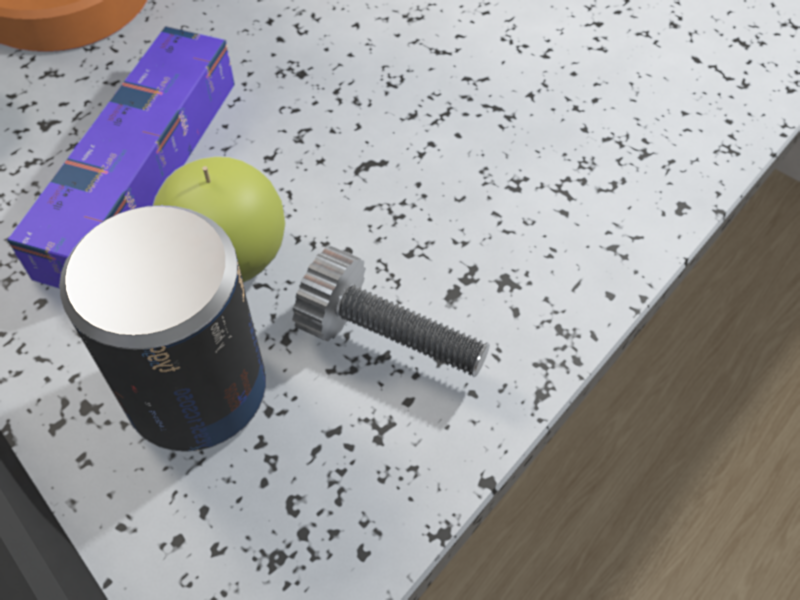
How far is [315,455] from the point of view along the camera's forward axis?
1.415 ft

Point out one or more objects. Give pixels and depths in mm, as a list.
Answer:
- can [167,325]: 344 mm

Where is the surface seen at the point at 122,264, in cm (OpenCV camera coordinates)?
(-11.7, -1.5, 36.1)

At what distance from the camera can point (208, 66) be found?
1.753 feet

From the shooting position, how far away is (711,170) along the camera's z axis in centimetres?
54.0

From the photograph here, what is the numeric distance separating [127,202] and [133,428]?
5.11 inches

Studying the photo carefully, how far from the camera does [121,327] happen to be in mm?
343

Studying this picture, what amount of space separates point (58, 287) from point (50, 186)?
5.7cm

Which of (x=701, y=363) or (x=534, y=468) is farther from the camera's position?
(x=701, y=363)

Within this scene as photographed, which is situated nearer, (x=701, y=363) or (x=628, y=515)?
(x=628, y=515)

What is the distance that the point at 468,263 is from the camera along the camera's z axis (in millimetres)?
498

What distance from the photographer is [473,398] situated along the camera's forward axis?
45.0 cm

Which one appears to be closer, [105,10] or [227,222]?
[227,222]

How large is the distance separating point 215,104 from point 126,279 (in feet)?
0.770

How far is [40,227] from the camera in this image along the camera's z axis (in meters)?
0.462

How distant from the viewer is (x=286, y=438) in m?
0.436

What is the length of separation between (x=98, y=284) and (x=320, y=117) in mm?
249

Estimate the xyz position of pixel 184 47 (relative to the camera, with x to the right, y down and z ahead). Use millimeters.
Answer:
(-137, -160, 543)
